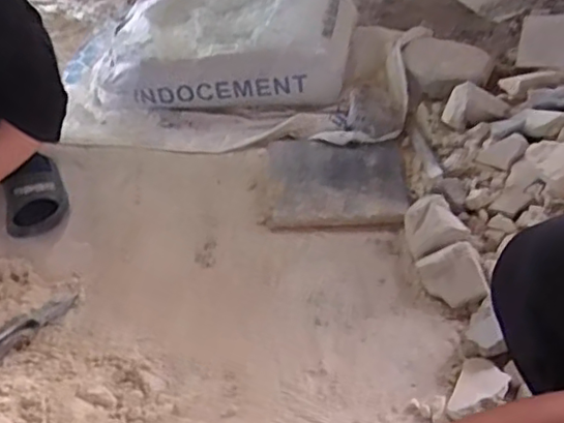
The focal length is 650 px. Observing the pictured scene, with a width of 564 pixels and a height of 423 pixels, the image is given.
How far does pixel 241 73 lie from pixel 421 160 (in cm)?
42.6

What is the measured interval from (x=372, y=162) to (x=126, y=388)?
63.1 centimetres

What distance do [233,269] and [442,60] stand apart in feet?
2.41

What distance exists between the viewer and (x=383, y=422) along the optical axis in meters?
0.85

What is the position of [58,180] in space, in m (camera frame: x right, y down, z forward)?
(-0.420, -0.057, 1.222)

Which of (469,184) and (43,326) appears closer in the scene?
(43,326)

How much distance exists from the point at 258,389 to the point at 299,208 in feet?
1.25

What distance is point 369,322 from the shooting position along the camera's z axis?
993mm

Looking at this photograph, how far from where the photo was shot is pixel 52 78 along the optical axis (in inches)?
45.99

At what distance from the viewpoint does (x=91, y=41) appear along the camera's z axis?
1.74m

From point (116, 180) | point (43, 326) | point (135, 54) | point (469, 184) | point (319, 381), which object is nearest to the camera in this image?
point (319, 381)

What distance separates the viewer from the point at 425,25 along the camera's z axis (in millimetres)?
1637

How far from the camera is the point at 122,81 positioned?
1.44 meters

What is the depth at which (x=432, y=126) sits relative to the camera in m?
1.34

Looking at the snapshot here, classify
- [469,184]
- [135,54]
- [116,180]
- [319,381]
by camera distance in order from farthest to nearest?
[135,54] → [116,180] → [469,184] → [319,381]

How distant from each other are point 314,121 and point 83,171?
0.48m

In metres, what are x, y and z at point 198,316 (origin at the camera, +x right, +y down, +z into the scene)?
(-0.133, 0.169, 1.023)

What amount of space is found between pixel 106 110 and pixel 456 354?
972 millimetres

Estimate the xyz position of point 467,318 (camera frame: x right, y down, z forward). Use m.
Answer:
(0.281, 0.162, 0.970)

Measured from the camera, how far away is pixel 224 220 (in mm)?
1184

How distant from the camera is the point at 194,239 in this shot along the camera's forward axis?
1.15m

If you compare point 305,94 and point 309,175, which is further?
point 305,94

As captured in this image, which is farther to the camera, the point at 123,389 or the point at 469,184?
the point at 469,184
